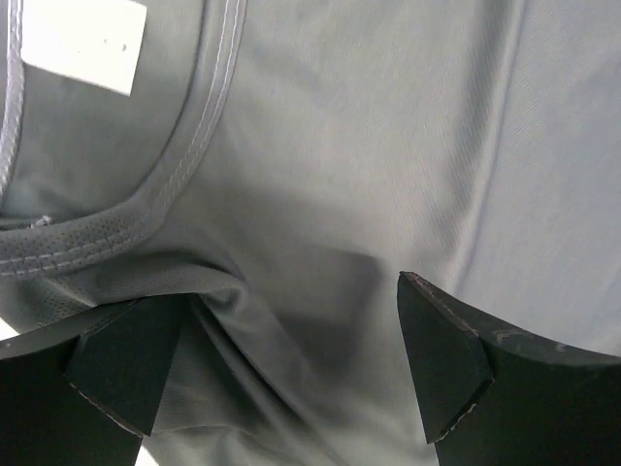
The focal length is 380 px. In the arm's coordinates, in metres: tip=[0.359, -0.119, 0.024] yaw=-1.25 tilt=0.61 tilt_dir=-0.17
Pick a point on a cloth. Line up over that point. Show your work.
Cloth: at (301, 150)
Going straight down, the gripper lands at: (288, 278)
Offset right in the image ≈ 0.006 m
Offset up in the image ≈ 0.050 m
Image right, in the arm's axes = (cos(yaw), sin(yaw)) = (cos(-1.25), sin(-1.25)) = (0.315, -0.949)
Image up, in the arm's axes = (-sin(yaw), cos(yaw)) = (0.949, 0.315)
Move = offset right × image right + offset up × image up = 0.006 × (0.315, -0.949) + 0.050 × (0.949, 0.315) = (0.049, 0.010) m
Goal = tip + move = (0.359, -0.119) + (0.049, 0.010) = (0.408, -0.109) m
Length of the move = √(0.049² + 0.010²) = 0.050 m
Lined up to begin with (within 0.02 m)? 0.050 ≥ 0.02, so no
